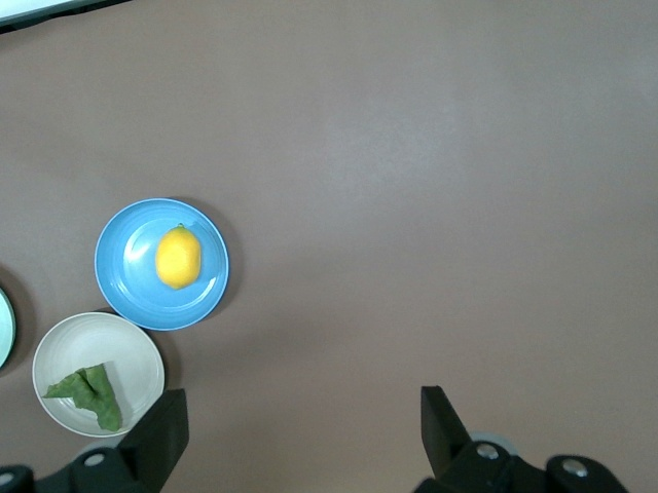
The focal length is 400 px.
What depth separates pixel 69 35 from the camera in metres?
0.578

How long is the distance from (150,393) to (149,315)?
0.413 feet

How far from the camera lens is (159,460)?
0.125 meters

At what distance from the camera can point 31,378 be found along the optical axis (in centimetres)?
62.7

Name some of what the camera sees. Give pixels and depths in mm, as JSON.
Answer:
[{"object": "lettuce", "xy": [90, 392], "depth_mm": 596}, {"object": "beige-pink plate", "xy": [67, 350], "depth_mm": 615}, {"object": "blue plate", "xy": [129, 282], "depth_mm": 603}, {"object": "lemon", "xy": [177, 258], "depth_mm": 548}]

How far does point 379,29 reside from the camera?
57.9 cm

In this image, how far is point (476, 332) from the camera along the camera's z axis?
2.049ft

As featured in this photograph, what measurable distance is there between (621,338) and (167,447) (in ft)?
2.367

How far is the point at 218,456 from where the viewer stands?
2.105 feet

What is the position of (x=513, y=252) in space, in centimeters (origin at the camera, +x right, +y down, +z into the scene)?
(28.2, 0.6, 61.3)

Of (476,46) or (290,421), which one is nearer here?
(476,46)

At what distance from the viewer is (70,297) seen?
0.614 m

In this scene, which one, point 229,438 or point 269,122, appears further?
point 229,438

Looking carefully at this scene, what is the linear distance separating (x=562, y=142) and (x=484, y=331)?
1.025 feet

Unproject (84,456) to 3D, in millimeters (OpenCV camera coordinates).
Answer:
(-64, 54, 103)

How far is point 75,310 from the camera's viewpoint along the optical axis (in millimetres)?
617

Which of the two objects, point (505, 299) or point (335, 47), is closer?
point (335, 47)

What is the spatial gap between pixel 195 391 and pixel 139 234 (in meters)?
0.262
